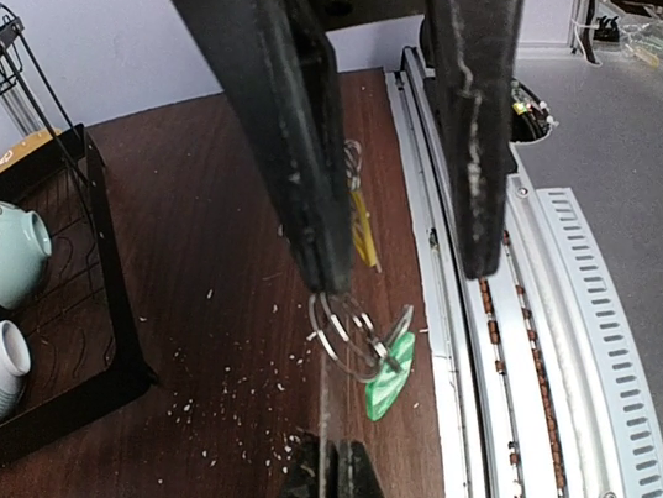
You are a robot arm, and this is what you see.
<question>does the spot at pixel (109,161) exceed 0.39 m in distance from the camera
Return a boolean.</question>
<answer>true</answer>
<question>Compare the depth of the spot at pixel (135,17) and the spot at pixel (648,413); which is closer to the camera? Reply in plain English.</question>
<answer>Looking at the spot at pixel (135,17) and the spot at pixel (648,413), what sits nearer the lens is the spot at pixel (648,413).</answer>
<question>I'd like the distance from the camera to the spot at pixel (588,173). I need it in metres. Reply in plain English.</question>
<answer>The spot at pixel (588,173) lies at roughly 0.370 m from the camera.</answer>
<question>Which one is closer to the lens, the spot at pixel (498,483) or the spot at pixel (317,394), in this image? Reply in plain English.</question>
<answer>Of the spot at pixel (317,394) and the spot at pixel (498,483), the one nearer the lens is the spot at pixel (498,483).</answer>
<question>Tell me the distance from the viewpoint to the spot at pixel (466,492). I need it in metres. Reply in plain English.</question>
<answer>The photo places the spot at pixel (466,492) at a depth of 0.225 m.</answer>
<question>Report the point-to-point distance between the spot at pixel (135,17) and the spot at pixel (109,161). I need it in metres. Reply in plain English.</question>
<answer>Going straight from the spot at pixel (135,17) to the spot at pixel (109,161) covers 0.239 m.</answer>
